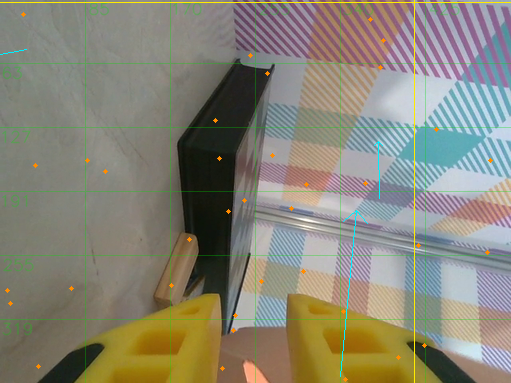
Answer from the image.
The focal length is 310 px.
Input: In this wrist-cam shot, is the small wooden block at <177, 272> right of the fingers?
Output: no
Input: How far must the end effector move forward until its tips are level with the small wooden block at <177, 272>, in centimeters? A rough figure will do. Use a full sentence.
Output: The approach depth from the fingertips to the small wooden block at <177, 272> is about 13 cm.
